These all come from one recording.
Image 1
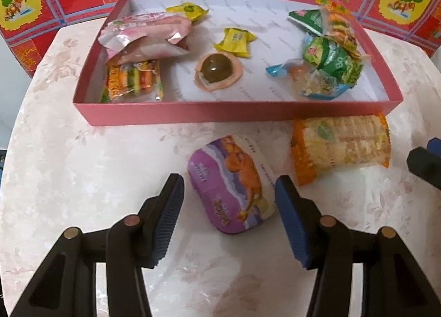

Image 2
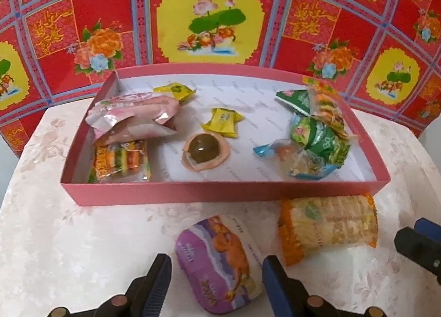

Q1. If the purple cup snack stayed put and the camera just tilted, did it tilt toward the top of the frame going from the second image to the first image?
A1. No.

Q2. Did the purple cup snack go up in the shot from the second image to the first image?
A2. Yes.

